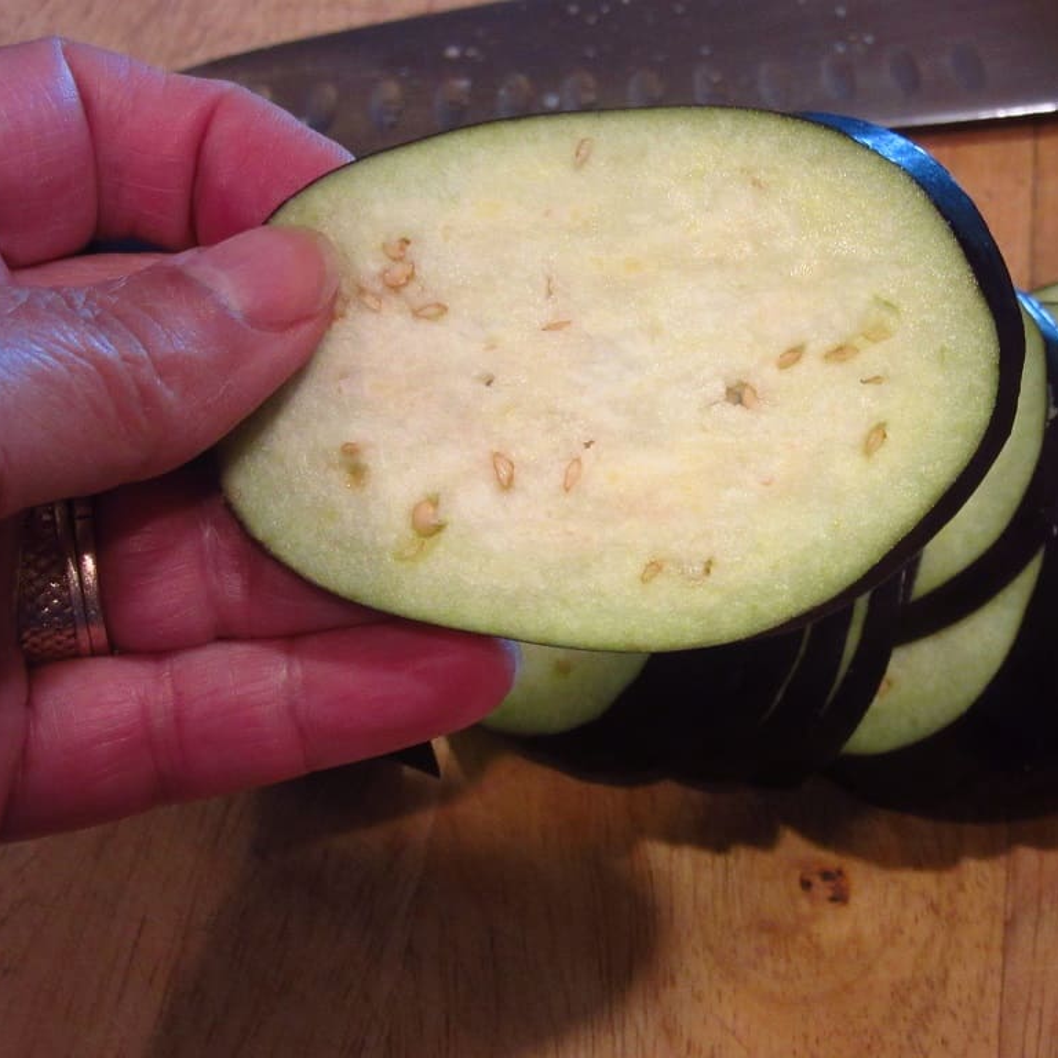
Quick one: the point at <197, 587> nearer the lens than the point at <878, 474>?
No.
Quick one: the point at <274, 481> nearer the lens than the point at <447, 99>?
Yes.
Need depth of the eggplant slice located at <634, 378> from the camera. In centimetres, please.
19
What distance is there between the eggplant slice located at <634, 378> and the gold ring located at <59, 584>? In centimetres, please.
8
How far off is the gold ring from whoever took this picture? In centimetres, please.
22
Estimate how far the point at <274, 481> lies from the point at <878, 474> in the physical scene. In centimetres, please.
7
